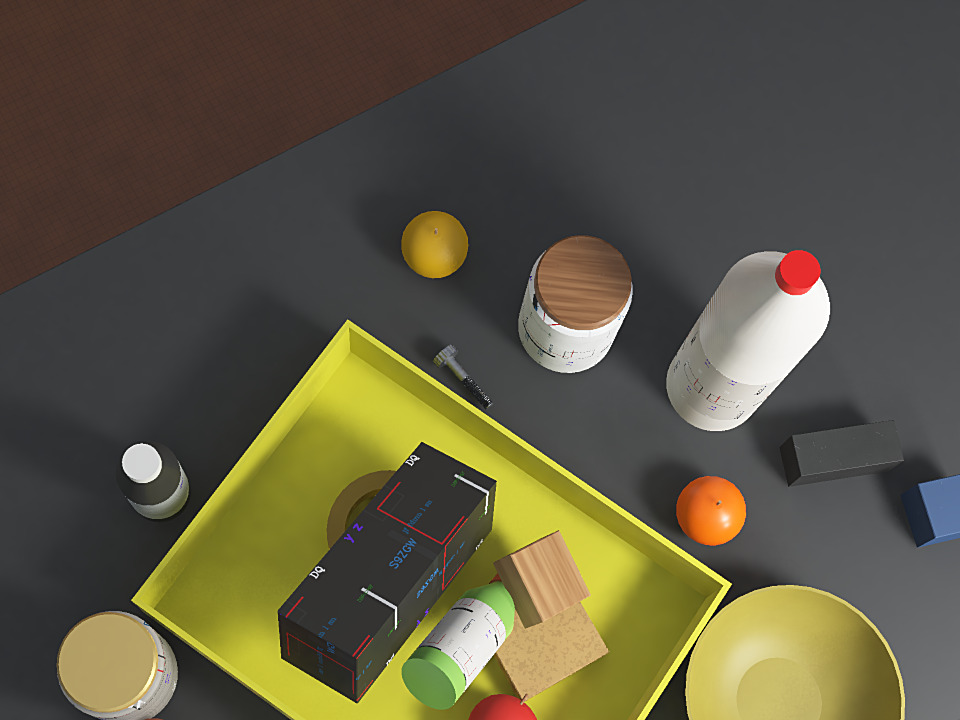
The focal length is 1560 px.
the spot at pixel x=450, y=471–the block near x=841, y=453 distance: 0.36 metres.
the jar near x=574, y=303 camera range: 1.32 metres.
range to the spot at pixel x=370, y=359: 1.41 metres.
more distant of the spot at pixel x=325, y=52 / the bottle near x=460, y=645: The spot at pixel x=325, y=52.
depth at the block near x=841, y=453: 1.39 metres.
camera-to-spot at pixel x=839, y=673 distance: 1.37 metres.
